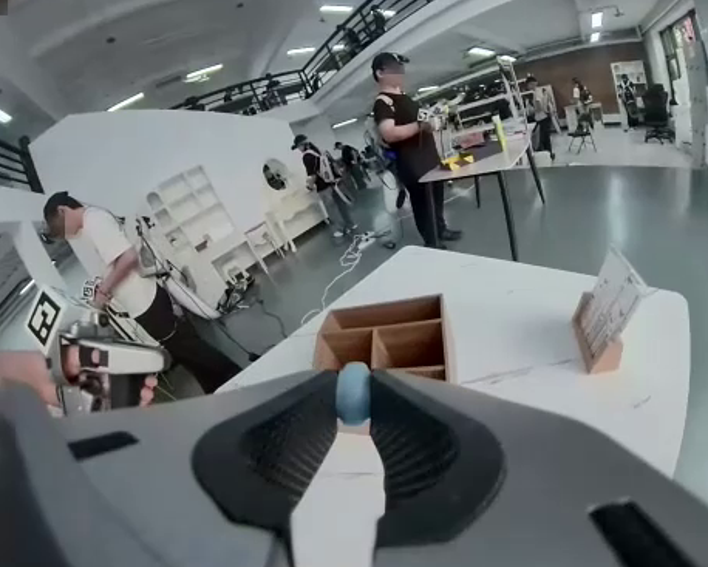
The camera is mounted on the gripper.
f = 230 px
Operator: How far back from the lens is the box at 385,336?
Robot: Around 32.8 cm
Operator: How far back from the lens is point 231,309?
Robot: Around 288.7 cm
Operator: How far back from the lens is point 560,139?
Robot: Around 282.8 cm
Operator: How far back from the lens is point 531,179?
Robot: Around 254.5 cm
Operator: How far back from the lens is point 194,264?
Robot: Around 295.5 cm
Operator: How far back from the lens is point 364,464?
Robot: Around 28.2 cm
